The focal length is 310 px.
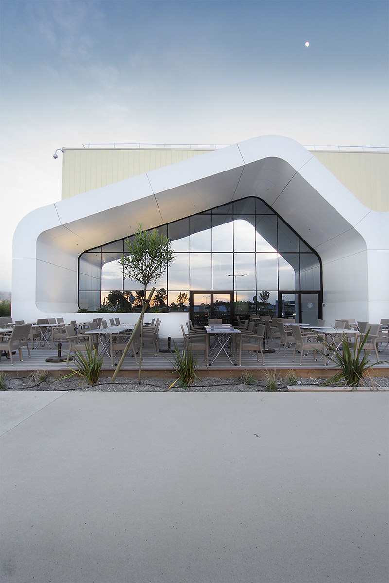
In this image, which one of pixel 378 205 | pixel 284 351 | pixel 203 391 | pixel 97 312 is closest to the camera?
pixel 203 391

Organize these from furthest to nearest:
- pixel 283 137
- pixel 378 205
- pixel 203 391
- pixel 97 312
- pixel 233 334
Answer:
1. pixel 378 205
2. pixel 97 312
3. pixel 283 137
4. pixel 233 334
5. pixel 203 391

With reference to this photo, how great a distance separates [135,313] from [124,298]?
241 cm

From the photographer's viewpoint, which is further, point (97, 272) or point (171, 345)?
point (97, 272)

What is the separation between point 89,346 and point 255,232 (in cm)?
1058

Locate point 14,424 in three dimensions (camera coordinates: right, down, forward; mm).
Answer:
(-1954, 1446, 3348)

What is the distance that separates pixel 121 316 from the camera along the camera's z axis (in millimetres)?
11812

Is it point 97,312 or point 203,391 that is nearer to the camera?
point 203,391

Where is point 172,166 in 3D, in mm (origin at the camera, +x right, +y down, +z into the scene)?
(-742, -4292, 10555)

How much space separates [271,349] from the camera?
8.68 m

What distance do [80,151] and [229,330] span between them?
1348 centimetres

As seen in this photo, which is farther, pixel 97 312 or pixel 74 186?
pixel 74 186

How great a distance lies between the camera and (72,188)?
1554 cm

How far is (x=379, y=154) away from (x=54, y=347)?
674 inches

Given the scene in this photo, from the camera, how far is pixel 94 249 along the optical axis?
14.1 m

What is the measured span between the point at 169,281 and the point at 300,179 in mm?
6731

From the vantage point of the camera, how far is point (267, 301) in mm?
14031

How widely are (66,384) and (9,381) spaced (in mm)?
1145

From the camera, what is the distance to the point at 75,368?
5855 mm

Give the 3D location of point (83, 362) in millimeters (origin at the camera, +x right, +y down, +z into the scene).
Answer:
(-1837, 1183, 5113)

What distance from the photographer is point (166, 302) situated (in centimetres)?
1381

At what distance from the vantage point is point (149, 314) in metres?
11.7

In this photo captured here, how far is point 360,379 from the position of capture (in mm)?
4941
